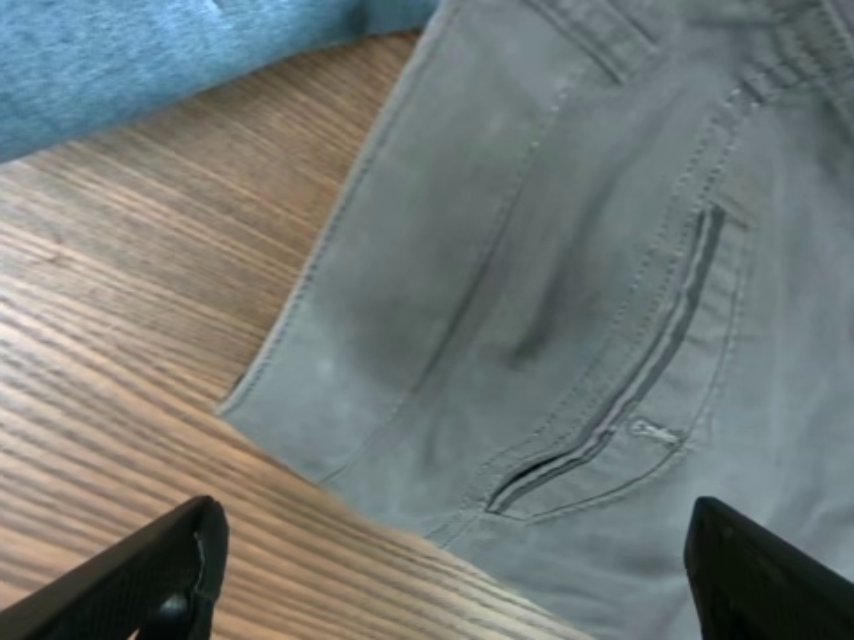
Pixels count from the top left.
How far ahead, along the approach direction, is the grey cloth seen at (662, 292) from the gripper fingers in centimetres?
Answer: approx. 13.4 cm
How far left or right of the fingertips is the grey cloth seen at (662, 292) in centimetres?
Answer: right: 7.8 cm
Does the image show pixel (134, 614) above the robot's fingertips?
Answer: no
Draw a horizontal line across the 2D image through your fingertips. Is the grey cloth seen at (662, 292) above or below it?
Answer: above
